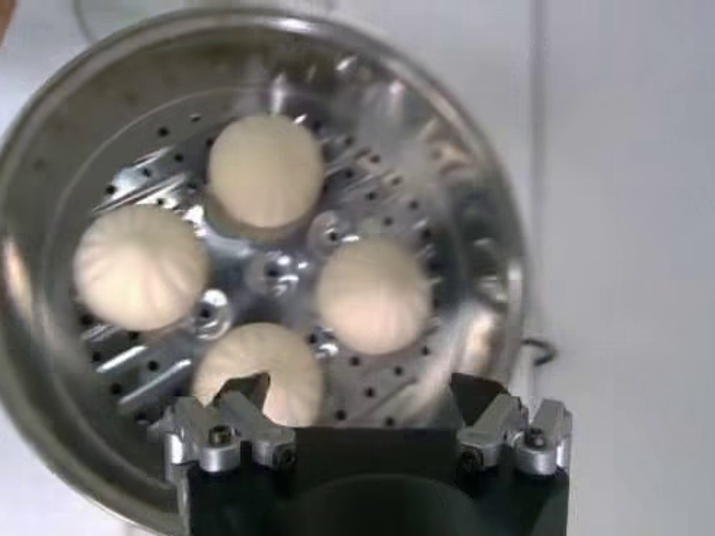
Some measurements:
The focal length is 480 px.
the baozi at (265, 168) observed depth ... 11.7 inches
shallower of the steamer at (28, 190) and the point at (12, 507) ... The steamer at (28, 190)
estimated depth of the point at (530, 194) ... 22.7 inches
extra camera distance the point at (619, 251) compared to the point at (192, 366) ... 10.1 inches
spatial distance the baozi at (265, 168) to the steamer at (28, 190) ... 5.2 inches
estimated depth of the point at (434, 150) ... 13.1 inches
